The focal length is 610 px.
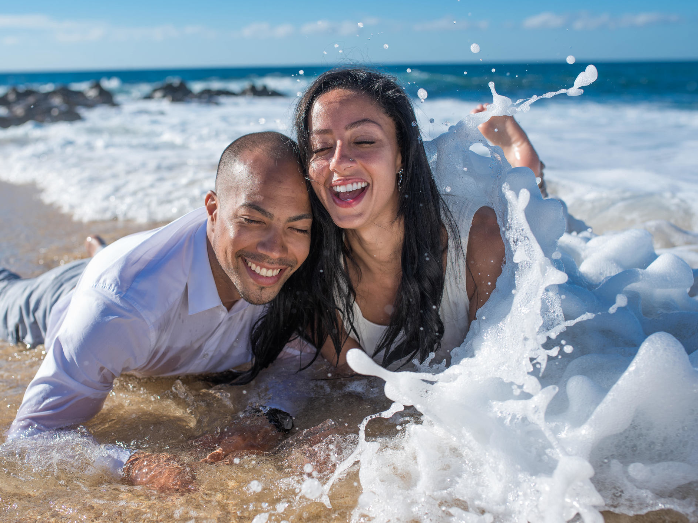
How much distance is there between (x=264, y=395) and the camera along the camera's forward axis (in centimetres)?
332

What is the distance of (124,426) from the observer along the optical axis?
304 centimetres

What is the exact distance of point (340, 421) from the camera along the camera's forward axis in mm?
2983

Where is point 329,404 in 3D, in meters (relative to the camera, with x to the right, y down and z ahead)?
(-0.10, 0.74, 3.19)

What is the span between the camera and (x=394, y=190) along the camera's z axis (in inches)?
121

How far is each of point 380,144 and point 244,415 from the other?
1469 millimetres

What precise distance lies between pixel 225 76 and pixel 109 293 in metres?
59.4

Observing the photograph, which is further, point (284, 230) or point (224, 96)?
point (224, 96)

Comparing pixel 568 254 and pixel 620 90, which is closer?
pixel 568 254

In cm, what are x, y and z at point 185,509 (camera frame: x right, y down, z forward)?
(-61, 92, 227)

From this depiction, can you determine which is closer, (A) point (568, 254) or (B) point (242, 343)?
(B) point (242, 343)

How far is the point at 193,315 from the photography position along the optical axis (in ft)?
10.3

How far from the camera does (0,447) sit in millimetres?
2646

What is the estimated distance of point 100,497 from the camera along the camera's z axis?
2337 millimetres

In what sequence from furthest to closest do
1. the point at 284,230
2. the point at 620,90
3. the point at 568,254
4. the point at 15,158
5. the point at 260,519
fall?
the point at 620,90, the point at 15,158, the point at 568,254, the point at 284,230, the point at 260,519

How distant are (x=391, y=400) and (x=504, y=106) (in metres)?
1.63

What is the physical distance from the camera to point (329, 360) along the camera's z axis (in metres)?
3.53

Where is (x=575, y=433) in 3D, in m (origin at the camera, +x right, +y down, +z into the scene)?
(0.82, 0.62, 2.30)

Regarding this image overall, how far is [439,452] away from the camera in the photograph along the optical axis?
2.41 m

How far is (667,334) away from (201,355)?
223cm

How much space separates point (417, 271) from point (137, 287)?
1390mm

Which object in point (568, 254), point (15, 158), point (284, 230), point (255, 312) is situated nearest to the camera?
point (284, 230)

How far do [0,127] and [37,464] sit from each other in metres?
19.3
